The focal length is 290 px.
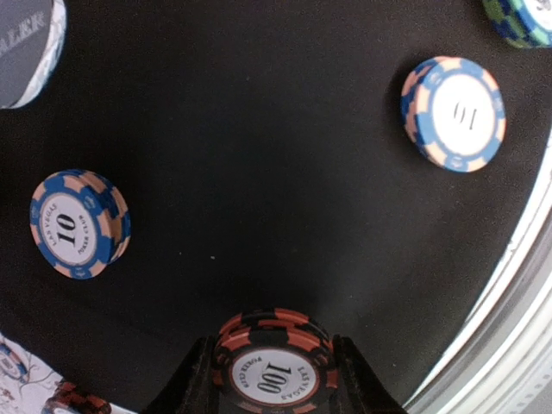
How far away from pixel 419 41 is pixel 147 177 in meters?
0.11

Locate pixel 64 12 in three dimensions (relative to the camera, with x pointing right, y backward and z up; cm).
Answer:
(-8.4, -8.0, 7.7)

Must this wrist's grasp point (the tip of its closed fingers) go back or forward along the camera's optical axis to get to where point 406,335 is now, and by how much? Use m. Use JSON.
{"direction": "forward", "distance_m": 0.024}

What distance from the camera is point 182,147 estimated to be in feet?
0.32

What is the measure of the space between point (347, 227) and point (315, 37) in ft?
0.22

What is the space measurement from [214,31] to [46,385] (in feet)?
0.78

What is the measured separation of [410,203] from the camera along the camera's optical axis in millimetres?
103

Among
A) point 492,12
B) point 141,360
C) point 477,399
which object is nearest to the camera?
point 492,12

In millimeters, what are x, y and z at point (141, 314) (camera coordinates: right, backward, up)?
(-58, -114, -49)

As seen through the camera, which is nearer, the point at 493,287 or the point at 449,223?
the point at 449,223

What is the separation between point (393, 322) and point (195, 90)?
0.12m

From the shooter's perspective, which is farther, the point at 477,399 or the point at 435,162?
the point at 477,399

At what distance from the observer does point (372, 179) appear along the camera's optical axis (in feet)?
0.33

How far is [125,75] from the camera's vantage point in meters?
0.09

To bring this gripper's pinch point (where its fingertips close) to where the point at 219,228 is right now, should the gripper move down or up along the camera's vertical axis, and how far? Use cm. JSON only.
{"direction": "up", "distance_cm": 4.2}

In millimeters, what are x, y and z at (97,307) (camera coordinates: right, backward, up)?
(-82, -113, -48)

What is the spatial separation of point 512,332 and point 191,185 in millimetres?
195

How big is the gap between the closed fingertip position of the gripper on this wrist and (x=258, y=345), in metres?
0.02

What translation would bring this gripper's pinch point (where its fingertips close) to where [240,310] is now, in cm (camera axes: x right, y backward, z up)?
(-1.4, -1.9, 0.8)

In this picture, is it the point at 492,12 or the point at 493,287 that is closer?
the point at 492,12

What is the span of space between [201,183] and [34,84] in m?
0.08

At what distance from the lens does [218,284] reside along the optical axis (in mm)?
110

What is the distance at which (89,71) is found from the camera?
0.09m

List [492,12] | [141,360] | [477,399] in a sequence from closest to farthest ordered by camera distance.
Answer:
[492,12] < [141,360] < [477,399]

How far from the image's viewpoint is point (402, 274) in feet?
0.36

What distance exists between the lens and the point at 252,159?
98mm

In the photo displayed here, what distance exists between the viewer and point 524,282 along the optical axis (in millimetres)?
131
